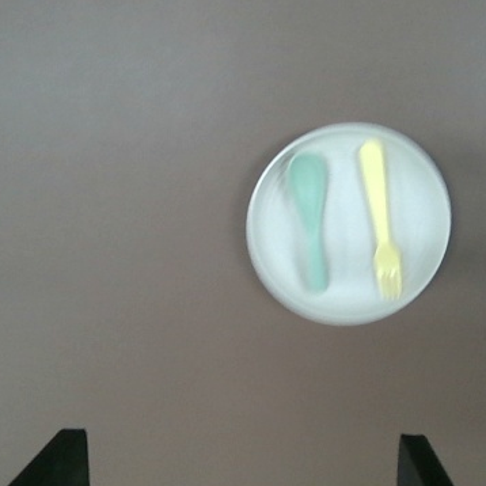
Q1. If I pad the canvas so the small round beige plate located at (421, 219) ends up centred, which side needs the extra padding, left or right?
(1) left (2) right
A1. 2

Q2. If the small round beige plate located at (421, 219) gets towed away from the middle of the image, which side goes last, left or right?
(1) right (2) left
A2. 2

